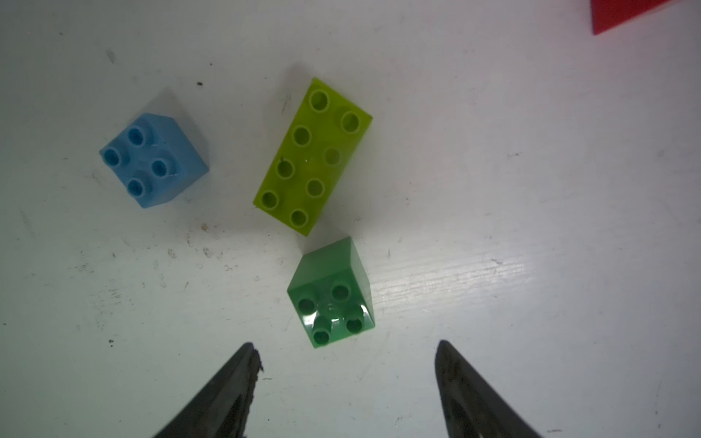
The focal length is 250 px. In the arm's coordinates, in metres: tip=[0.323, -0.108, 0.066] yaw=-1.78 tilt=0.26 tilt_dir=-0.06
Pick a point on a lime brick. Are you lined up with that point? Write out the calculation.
Lime brick: at (313, 157)
Where the gripper would land: (348, 325)
Gap right in the picture ≈ -0.017 m
Gap up in the picture ≈ 0.070 m
Picture right, in the arm's axes = (cos(yaw), sin(yaw)) = (cos(-1.78), sin(-1.78)) = (-0.208, -0.978)
Picture up, in the arm's axes = (-sin(yaw), cos(yaw)) = (0.978, -0.208)
Move = gap right · picture right + gap up · picture up = -0.017 · (-0.208, -0.978) + 0.070 · (0.978, -0.208) = (0.072, 0.002) m
Target = tip + move = (0.323, -0.108) + (0.072, 0.002) = (0.395, -0.106) m
Distance to move = √(0.072² + 0.002²) = 0.072 m
Lined up (within 0.02 m)? 0.072 ≥ 0.02, so no
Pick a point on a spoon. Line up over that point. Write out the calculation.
Spoon: at (614, 13)
Where the gripper would land: (348, 325)
Gap right in the picture ≈ 0.117 m
Gap up in the picture ≈ 0.128 m
Picture right, in the arm's axes = (cos(yaw), sin(yaw)) = (cos(-1.78), sin(-1.78)) = (-0.208, -0.978)
Picture up, in the arm's axes = (-sin(yaw), cos(yaw)) = (0.978, -0.208)
Move = gap right · picture right + gap up · picture up = 0.117 · (-0.208, -0.978) + 0.128 · (0.978, -0.208) = (0.101, -0.141) m
Target = tip + move = (0.323, -0.108) + (0.101, -0.141) = (0.424, -0.249) m
Distance to move = √(0.101² + (-0.141)²) = 0.173 m
Lined up to begin with (within 0.02 m)? 0.173 ≥ 0.02, so no
